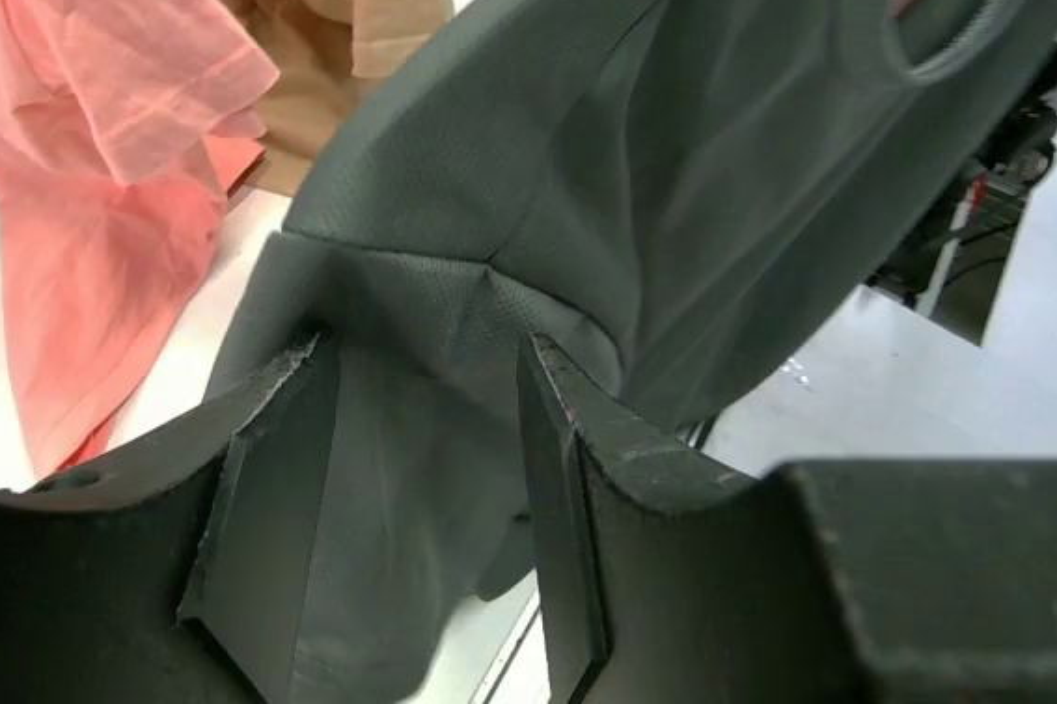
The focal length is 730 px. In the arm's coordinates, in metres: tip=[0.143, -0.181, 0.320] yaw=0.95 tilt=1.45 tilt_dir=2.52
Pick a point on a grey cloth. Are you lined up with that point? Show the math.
Grey cloth: at (683, 127)
Going straight down, the gripper lands at: (425, 346)
Error right in the picture: about 0.060 m
Error up in the picture: about 0.057 m
Picture right, in the arm's axes = (cos(yaw), sin(yaw)) = (cos(0.95), sin(0.95)) = (0.582, 0.813)
Picture up, in the arm's axes = (-sin(yaw), cos(yaw)) = (-0.813, 0.582)
Move = error right * picture right + error up * picture up = 0.060 * (0.582, 0.813) + 0.057 * (-0.813, 0.582) = (-0.011, 0.082) m
New position = tip + move = (0.143, -0.181) + (-0.011, 0.082) = (0.132, -0.099) m
Length of the move = sqrt((-0.011)^2 + 0.082^2) = 0.083 m
Lined up (within 0.02 m)? 0.083 >= 0.02, so no
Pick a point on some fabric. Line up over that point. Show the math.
Fabric: at (69, 23)
Going straight down, the gripper lands at: (425, 346)
Error right in the picture: about -0.142 m
Error up in the picture: about 0.159 m
Picture right, in the arm's axes = (cos(yaw), sin(yaw)) = (cos(0.95), sin(0.95)) = (0.582, 0.813)
Picture up, in the arm's axes = (-sin(yaw), cos(yaw)) = (-0.813, 0.582)
Move = error right * picture right + error up * picture up = -0.142 * (0.582, 0.813) + 0.159 * (-0.813, 0.582) = (-0.212, -0.023) m
New position = tip + move = (0.143, -0.181) + (-0.212, -0.023) = (-0.069, -0.204) m
Length of the move = sqrt((-0.212)^2 + (-0.023)^2) = 0.213 m
Lined up to begin with (within 0.02 m)? 0.213 >= 0.02, so no
